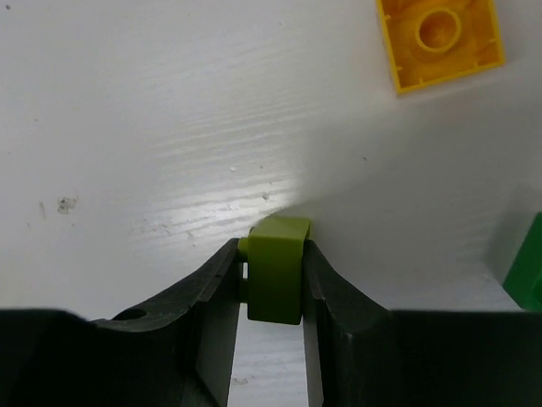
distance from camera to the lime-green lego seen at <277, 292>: 12.4 cm
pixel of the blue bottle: not in frame
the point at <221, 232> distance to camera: 16.1 cm
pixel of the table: <120, 120>
